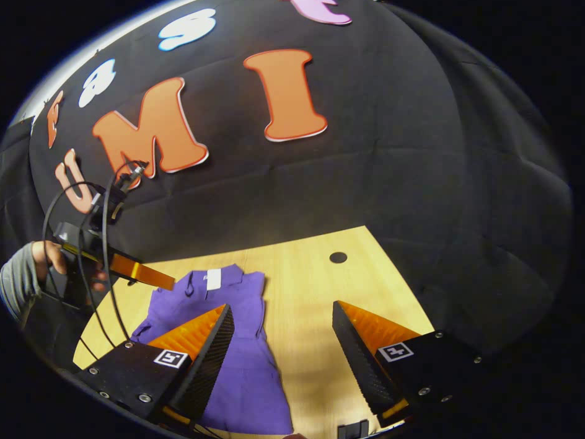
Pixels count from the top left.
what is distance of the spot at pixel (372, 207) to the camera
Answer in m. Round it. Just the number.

0.65

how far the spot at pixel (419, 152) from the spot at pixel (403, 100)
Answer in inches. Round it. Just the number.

8

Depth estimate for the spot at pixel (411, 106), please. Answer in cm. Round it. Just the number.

43

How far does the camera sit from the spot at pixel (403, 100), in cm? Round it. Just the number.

42

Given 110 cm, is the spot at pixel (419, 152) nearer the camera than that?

Yes.

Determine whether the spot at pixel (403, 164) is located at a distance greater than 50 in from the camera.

No.

